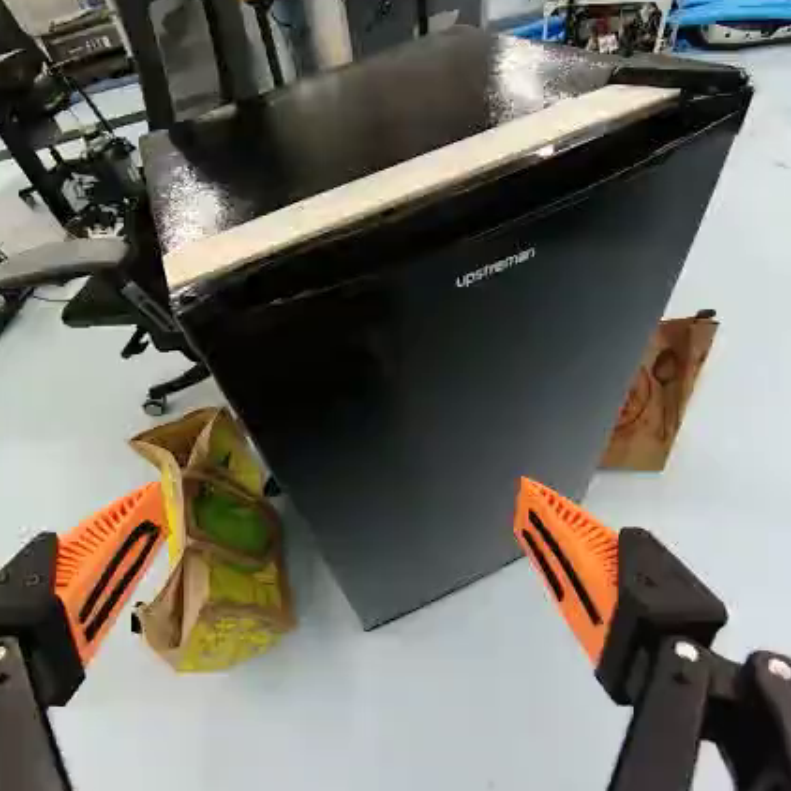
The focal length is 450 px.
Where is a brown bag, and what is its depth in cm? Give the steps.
Pixel: (660, 392)
Edges: (630, 470), (689, 318)
Span in pixels = √((689 − 630)² + (470 − 318)²) = 163 px
Physical span ≈ 34.7 cm
Distance = focal length × physical span / span in pixels = 450 × 34.7 / 163 = 95.8 cm
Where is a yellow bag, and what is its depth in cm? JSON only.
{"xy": [229, 574], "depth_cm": 83.0}
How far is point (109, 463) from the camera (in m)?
1.298
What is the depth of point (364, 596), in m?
0.736
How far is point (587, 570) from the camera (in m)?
0.129
